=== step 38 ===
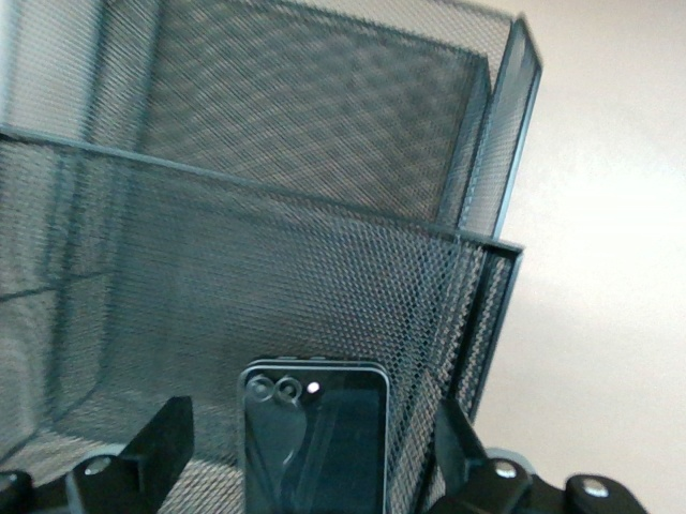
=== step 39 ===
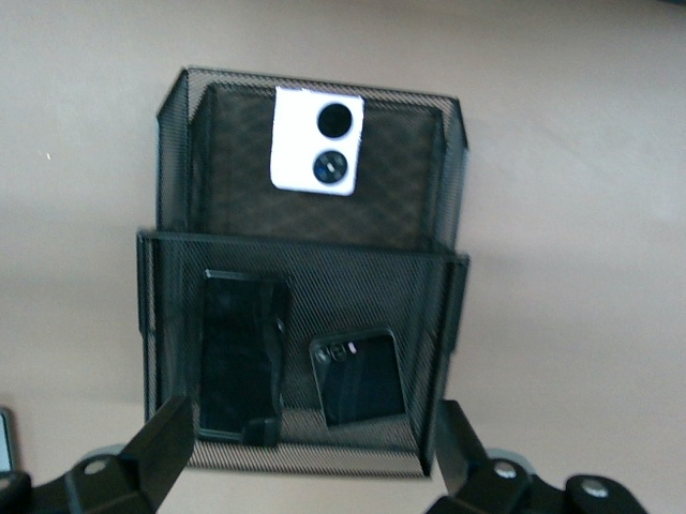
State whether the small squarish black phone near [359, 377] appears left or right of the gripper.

Right.

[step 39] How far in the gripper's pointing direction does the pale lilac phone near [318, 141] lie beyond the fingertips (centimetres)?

Around 21.9 cm.

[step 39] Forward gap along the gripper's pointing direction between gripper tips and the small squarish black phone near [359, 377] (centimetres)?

Around 18.0 cm.

